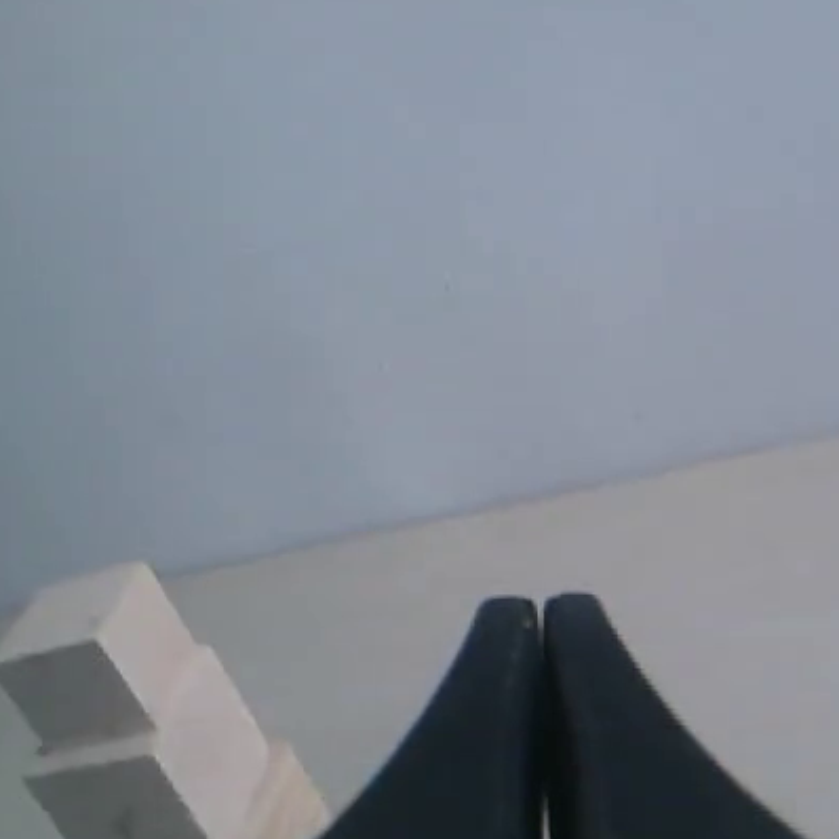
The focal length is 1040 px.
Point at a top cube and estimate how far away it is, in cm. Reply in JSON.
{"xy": [89, 662], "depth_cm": 32.1}
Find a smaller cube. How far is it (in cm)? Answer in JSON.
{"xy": [144, 804], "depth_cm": 33.5}
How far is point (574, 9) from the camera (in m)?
0.581
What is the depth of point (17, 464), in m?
0.788
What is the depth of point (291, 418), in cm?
73.7
